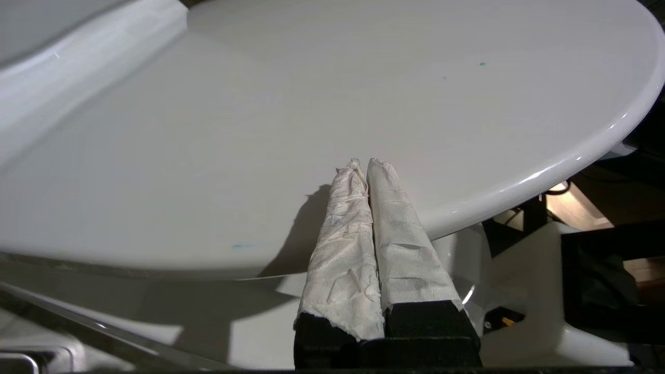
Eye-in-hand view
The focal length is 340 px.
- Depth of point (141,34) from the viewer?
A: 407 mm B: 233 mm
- A
